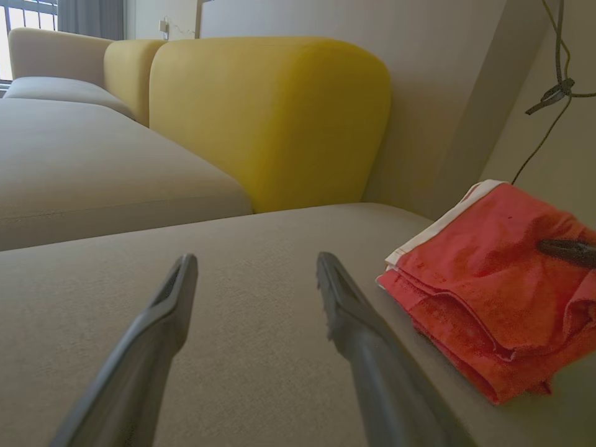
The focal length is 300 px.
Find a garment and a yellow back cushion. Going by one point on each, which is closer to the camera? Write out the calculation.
Garment: pixel (503, 292), depth ≈ 23.7 cm
Yellow back cushion: pixel (273, 112), depth ≈ 67.8 cm
Compare the depths: 23.7 < 67.8
Answer: garment
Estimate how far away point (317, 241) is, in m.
0.411
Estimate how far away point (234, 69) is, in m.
0.802
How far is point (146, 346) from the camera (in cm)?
6.5
